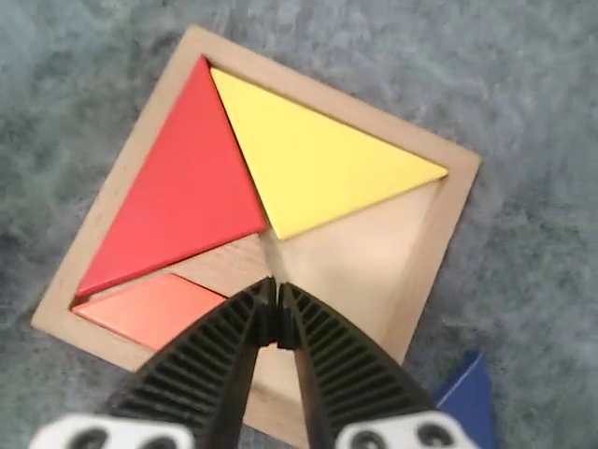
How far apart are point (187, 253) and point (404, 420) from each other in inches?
3.67

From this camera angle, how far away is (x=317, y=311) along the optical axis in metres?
0.113

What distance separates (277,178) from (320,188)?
1.6 cm

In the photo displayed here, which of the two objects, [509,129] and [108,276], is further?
[509,129]

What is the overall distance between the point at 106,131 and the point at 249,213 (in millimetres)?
64

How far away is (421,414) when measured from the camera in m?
0.078

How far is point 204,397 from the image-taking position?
3.30 inches

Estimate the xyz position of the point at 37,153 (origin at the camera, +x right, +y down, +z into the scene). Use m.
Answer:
(-0.095, -0.024, 0.158)

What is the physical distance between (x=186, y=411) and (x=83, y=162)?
11.3cm

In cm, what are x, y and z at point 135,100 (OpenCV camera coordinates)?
(-6.1, -4.6, 16.3)

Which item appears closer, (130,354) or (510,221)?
(130,354)

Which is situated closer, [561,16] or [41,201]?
[41,201]

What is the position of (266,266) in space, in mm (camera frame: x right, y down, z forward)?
(-10, 16, 148)

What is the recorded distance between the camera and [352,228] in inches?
6.24

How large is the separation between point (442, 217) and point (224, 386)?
0.105m

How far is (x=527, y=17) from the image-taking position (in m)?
0.175

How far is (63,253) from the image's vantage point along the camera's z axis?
0.152m

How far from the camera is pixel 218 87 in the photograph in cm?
15.9

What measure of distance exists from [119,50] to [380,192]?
0.115 meters

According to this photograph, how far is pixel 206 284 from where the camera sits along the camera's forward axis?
0.481ft

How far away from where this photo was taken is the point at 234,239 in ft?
0.485
